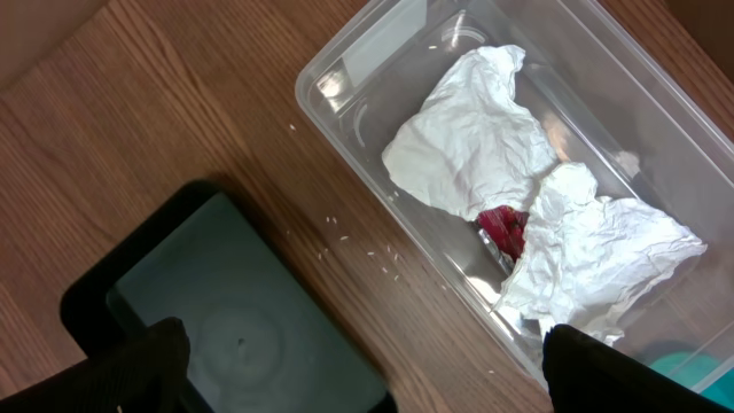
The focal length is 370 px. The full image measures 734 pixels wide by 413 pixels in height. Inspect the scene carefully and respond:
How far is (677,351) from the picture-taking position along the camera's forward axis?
0.328 metres

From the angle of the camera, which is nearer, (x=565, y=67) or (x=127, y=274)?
(x=565, y=67)

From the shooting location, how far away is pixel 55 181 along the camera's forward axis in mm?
369

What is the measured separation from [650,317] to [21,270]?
1.985ft

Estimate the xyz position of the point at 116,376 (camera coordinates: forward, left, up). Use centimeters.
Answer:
(6.8, 4.7, -3.1)

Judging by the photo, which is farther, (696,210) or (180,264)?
(180,264)

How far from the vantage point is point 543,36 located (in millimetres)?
315

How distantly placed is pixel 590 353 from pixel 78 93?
18.47 inches

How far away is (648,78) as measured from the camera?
23.8 cm

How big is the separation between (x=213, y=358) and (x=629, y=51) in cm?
41.6

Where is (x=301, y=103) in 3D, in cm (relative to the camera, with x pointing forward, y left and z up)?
(25.3, 4.6, 7.1)

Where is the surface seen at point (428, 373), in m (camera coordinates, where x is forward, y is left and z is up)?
(0.343, -0.055, -0.153)

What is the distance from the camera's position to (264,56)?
357 mm

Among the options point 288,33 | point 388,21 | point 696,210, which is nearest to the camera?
point 388,21

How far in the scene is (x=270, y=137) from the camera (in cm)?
35.5

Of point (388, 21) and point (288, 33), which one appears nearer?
point (388, 21)

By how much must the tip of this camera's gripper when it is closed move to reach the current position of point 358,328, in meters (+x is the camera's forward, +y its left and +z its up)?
(0.253, 0.009, -0.079)

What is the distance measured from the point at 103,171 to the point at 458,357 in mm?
387

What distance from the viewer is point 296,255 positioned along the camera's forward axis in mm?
352

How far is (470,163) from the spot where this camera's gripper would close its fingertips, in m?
0.237

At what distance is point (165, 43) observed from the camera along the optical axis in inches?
14.33

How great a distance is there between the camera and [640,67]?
23.6cm

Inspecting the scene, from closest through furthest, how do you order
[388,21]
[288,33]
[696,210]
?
[388,21] < [696,210] < [288,33]

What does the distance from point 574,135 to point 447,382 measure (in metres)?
0.252

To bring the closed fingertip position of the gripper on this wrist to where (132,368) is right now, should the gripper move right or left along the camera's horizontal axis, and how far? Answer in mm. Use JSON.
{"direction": "left", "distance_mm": 46}

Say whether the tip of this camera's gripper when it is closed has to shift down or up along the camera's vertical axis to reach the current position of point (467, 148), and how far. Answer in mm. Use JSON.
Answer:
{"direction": "up", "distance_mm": 82}

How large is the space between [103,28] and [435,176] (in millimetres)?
360
